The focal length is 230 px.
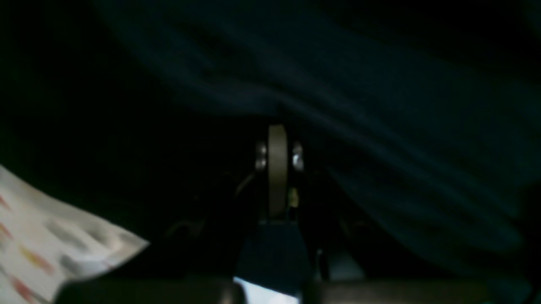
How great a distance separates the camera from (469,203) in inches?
4.40

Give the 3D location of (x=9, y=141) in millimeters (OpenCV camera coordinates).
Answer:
(-124, -6, 104)

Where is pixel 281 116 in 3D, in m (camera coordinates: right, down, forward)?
(0.003, -0.017, 0.105)

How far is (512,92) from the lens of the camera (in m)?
0.10

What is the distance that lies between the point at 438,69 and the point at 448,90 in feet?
0.04

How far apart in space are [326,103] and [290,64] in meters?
0.02

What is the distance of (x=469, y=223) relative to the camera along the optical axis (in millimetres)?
115

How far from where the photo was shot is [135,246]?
0.373 ft

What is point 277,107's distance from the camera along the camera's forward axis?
104 mm

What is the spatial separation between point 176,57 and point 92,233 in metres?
0.10

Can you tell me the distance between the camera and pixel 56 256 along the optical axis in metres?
0.12

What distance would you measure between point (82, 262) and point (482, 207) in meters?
0.21

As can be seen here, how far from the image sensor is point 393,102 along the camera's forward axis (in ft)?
0.33

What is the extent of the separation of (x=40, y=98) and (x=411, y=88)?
0.548 feet

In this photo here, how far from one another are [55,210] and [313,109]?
13.7cm

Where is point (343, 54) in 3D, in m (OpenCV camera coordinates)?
(0.029, -0.043, 0.098)

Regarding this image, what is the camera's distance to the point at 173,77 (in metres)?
0.10

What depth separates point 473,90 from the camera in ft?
0.33
